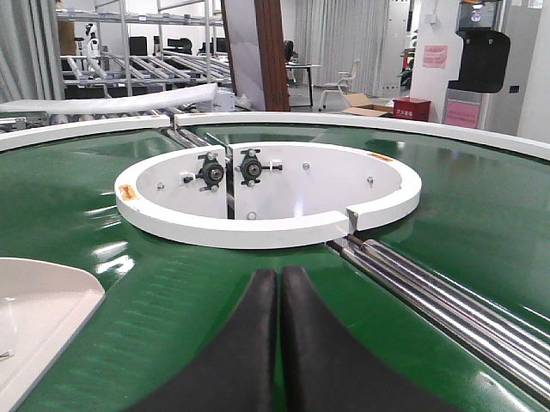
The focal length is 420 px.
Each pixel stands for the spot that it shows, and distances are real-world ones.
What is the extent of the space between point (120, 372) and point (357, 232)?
441mm

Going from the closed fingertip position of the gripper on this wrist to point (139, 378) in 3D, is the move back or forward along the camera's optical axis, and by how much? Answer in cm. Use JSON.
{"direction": "forward", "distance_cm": 29.5}

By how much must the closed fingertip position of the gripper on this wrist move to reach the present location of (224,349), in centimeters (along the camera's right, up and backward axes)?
(-0.9, 0.1, 4.1)

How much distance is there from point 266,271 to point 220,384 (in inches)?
1.86

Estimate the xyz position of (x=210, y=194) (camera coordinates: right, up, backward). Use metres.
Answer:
(-0.167, -0.006, -1.095)

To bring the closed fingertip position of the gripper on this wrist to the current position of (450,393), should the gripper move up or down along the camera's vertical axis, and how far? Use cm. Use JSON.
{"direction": "down", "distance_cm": 15.7}

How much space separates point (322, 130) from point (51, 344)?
1322 millimetres

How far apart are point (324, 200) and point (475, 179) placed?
1.231ft

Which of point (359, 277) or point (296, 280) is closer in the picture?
point (296, 280)

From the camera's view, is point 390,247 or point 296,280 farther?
point 390,247

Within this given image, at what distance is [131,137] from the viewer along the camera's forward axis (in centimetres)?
139.8

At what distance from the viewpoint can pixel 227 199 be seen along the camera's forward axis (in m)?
1.135

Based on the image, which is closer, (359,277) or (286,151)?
(359,277)

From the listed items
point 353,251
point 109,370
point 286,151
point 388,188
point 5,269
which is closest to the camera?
point 109,370

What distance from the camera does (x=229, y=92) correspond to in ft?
7.030

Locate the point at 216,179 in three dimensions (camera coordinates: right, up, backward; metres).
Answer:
(-0.152, 0.033, -1.113)

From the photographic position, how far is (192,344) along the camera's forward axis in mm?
457

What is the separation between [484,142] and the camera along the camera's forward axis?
4.589ft

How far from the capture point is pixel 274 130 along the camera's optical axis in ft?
5.289

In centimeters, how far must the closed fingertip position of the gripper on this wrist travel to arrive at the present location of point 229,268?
50.0

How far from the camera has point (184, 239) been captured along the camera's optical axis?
0.672 metres

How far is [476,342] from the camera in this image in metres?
0.468

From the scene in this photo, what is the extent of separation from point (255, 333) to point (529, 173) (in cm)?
119.1

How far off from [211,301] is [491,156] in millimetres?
1030

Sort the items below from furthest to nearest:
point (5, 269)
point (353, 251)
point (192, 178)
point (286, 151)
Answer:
point (286, 151) > point (192, 178) > point (353, 251) > point (5, 269)

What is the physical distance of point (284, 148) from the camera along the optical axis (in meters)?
1.209

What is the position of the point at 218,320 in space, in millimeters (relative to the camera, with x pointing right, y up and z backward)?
(-65, -150, -496)
